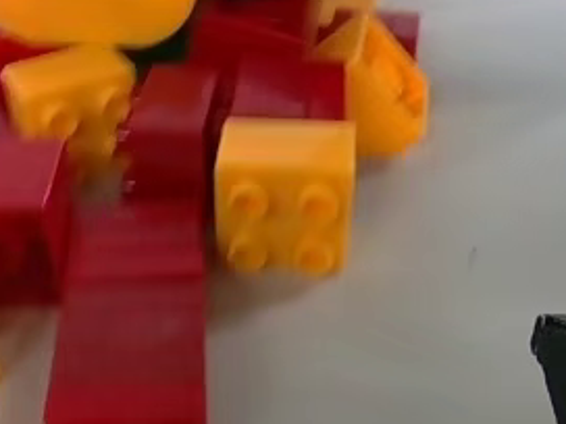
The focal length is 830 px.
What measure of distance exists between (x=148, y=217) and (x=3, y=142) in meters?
0.037

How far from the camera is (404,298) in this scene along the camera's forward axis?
18.8cm

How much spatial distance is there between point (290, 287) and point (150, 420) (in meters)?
0.059

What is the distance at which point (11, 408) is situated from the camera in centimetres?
15.9

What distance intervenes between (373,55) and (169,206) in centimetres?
7.3

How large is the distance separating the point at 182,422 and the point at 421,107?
0.125m

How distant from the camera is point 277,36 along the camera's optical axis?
21.6 centimetres

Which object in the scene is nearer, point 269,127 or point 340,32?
point 269,127

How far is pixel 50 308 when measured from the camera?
0.182 meters

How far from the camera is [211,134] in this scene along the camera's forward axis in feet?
0.638

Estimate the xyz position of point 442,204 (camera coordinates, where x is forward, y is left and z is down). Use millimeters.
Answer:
(215, -40, -1)

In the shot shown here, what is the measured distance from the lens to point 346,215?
182mm

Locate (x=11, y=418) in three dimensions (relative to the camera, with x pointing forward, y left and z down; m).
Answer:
(0.157, 0.054, 0.041)

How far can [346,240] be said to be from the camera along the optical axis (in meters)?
0.204

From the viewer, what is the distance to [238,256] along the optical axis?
18.6 cm

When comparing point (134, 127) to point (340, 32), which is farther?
point (340, 32)

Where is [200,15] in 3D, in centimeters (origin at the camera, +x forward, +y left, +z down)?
(22.0, 2.2, -5.1)

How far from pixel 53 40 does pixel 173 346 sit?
10.4 cm

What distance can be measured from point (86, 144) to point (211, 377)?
0.075 metres

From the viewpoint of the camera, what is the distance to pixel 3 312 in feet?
0.592
